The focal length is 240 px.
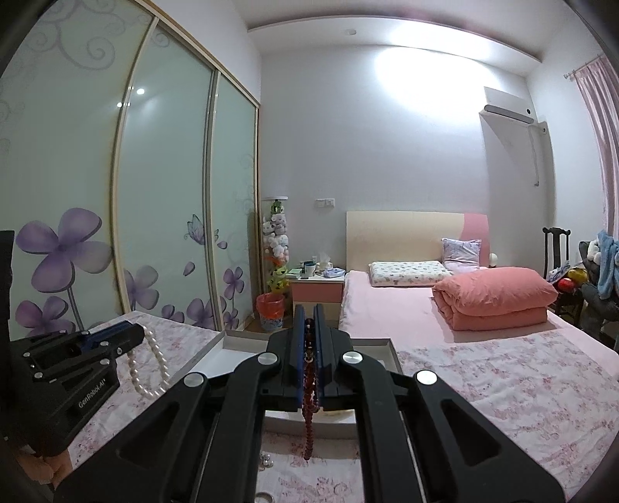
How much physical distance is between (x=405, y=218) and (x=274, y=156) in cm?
141.6

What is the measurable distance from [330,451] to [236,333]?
30.0 cm

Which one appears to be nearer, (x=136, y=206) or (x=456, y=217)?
(x=136, y=206)

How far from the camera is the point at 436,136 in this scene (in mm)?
1937

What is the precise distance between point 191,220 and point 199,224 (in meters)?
0.087

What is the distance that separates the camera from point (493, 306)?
87.0 cm

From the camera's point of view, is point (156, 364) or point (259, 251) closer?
point (156, 364)

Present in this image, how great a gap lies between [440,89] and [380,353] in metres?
2.738

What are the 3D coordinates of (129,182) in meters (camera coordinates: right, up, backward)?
(-0.849, 0.324, -0.853)

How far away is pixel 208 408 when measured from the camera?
0.201ft

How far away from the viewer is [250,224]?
7.335ft

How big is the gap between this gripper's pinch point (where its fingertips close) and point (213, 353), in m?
0.347

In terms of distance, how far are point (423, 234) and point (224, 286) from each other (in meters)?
1.773

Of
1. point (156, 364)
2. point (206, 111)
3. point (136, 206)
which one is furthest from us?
point (206, 111)

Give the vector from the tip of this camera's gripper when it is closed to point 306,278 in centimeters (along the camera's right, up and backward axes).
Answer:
(-2.1, -19.4, -189.8)

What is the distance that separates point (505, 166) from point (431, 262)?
4.738 feet

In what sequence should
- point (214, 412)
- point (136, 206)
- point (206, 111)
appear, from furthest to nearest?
point (206, 111)
point (136, 206)
point (214, 412)

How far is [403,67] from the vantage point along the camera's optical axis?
6.183 feet

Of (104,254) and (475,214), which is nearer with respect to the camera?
(104,254)

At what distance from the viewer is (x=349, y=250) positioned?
2.173 m

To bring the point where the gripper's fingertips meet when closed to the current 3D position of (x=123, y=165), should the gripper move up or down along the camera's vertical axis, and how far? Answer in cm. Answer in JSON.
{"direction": "up", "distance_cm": 43.0}

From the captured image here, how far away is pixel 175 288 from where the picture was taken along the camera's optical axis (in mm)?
1233

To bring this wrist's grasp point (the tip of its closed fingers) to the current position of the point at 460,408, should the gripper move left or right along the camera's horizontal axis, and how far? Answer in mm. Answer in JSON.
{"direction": "right", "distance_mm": 44}

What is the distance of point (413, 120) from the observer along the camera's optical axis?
6.445 feet

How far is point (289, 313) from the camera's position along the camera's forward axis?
2170 mm

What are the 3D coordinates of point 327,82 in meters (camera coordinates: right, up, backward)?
(0.193, 1.788, -2.077)

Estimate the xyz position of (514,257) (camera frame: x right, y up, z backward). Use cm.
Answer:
(222.0, -6.3, -187.3)
